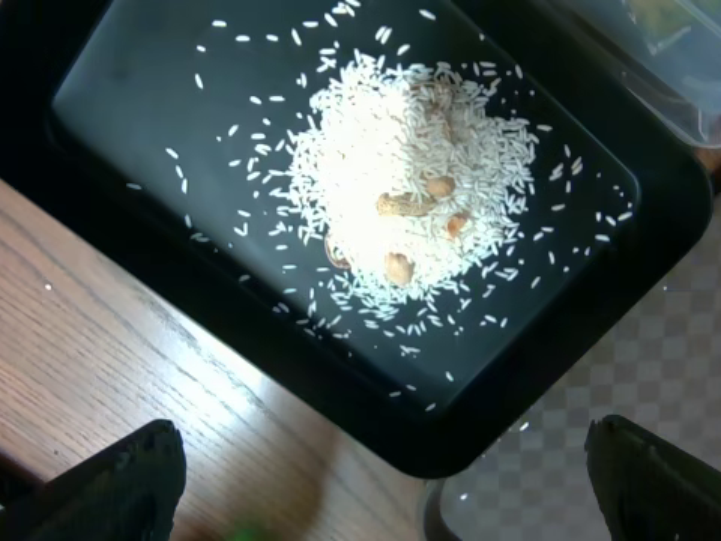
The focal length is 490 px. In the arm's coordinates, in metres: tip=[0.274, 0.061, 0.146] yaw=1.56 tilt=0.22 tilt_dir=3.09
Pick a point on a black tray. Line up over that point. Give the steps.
Black tray: at (72, 111)
Where the gripper would land: (377, 267)
Error right in the picture ≈ -0.146 m
Error up in the picture ≈ 0.072 m
Picture right, in the arm's axes = (cos(yaw), sin(yaw)) = (cos(1.56), sin(1.56)) = (0.011, 1.000)
Picture up, in the arm's axes = (-sin(yaw), cos(yaw)) = (-1.000, 0.011)
Move = error right * picture right + error up * picture up = -0.146 * (0.011, 1.000) + 0.072 * (-1.000, 0.011) = (-0.074, -0.145) m
New position = tip + move = (0.274, 0.061) + (-0.074, -0.145) = (0.200, -0.084) m
Length of the move = sqrt((-0.074)^2 + (-0.145)^2) = 0.163 m
Already lined up (within 0.02 m)? 0.163 >= 0.02, so no
